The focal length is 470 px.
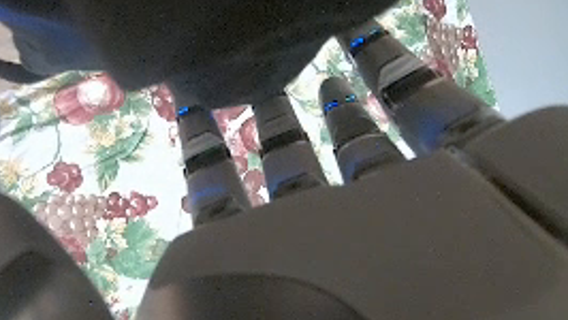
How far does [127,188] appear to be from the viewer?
0.635 meters

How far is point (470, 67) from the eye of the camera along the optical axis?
761 mm

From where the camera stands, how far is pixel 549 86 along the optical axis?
1.607 metres

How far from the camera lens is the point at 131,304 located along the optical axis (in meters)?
0.653

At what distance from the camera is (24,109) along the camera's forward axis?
575mm

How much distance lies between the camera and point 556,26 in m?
1.610

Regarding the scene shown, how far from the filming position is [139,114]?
2.056 ft

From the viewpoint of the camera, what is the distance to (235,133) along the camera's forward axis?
26.18 inches
